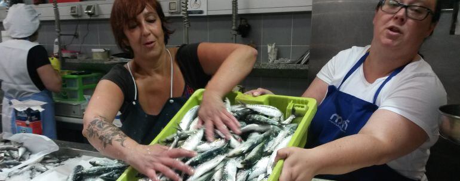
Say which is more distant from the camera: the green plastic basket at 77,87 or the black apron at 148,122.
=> the green plastic basket
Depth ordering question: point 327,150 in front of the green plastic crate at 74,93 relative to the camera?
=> yes
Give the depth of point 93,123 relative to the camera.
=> 111.1 centimeters
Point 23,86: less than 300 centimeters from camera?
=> yes
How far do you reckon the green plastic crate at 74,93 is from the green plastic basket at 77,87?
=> 6.5 centimeters
